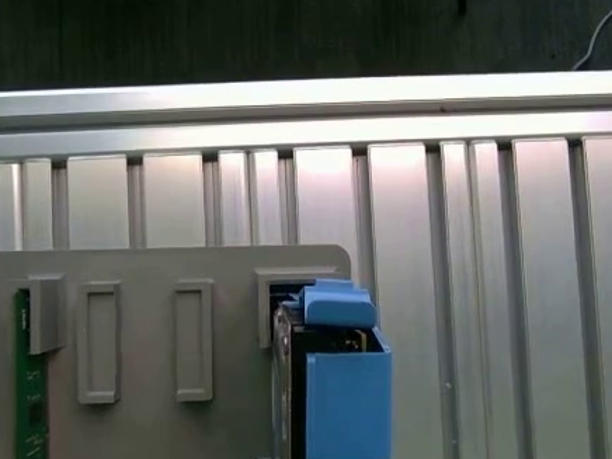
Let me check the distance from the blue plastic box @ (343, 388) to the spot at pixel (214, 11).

The segment joining the blue plastic box @ (343, 388) and the spot at pixel (214, 11) has a length of 113.3 centimetres.

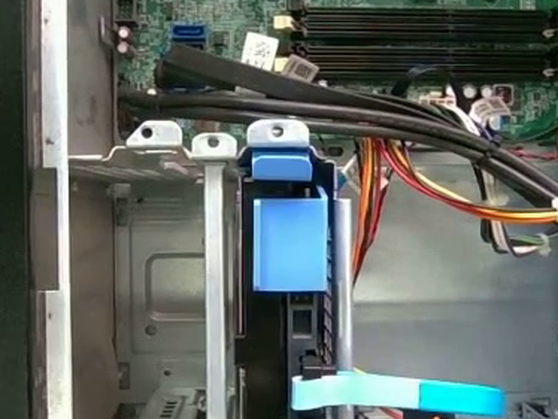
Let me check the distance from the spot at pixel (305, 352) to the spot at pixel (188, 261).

The segment joining the spot at pixel (305, 352) and the spot at pixel (188, 261) has a length of 15.7 centimetres.

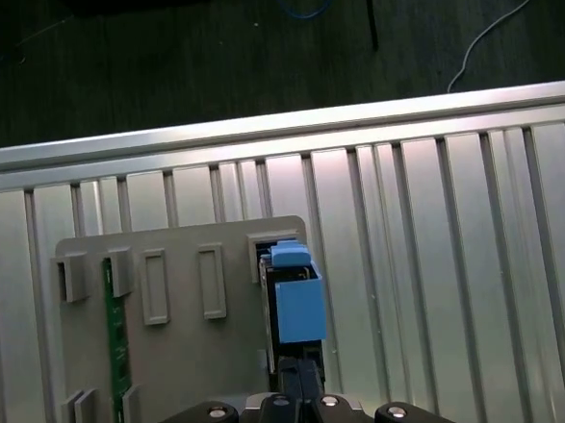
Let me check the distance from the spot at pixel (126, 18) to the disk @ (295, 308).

The segment joining the spot at pixel (126, 18) and the disk @ (295, 308) has a length of 126.2 centimetres.

